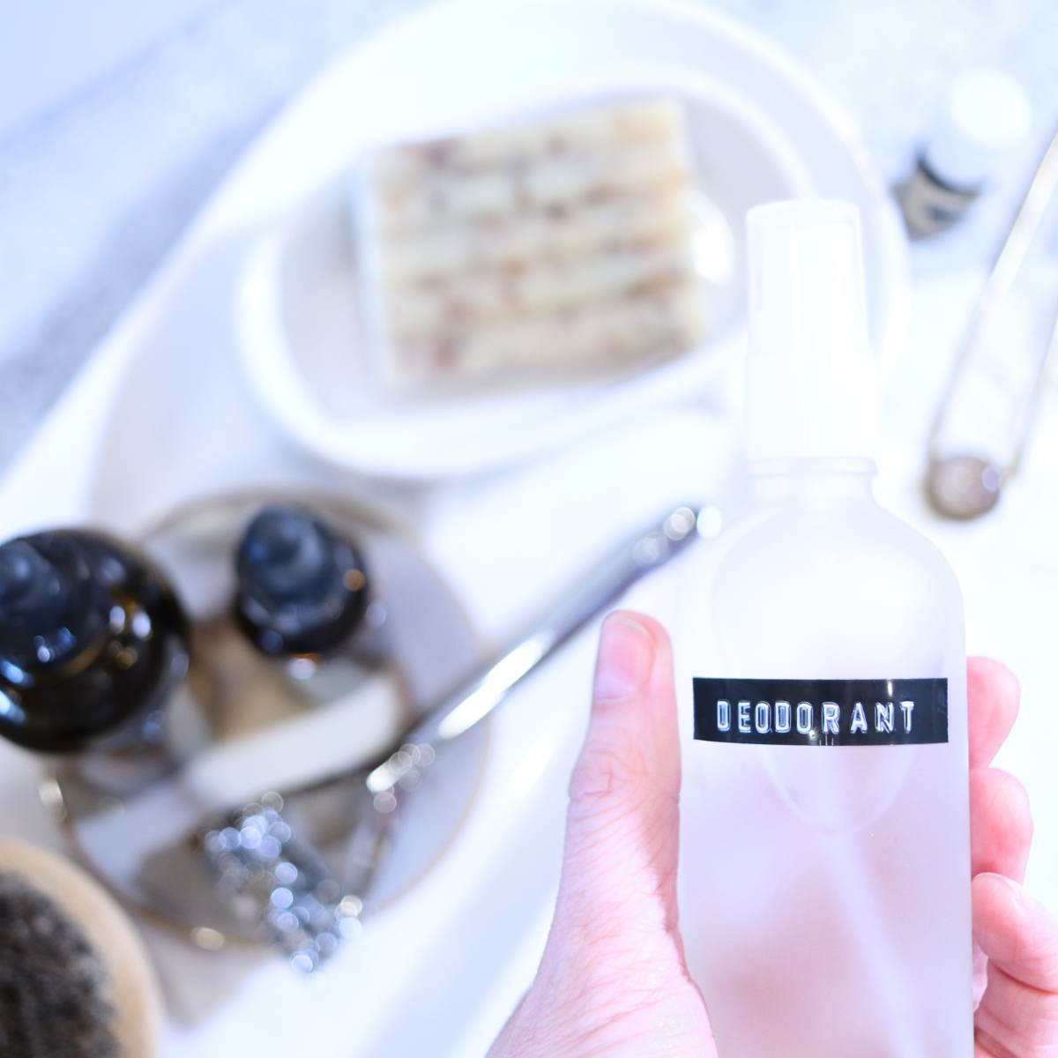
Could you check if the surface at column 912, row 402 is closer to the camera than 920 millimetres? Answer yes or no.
Yes.
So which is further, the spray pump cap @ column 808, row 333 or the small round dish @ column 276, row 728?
The small round dish.
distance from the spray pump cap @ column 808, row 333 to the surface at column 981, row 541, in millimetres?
121 millimetres.
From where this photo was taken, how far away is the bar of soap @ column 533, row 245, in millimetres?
385 millimetres.
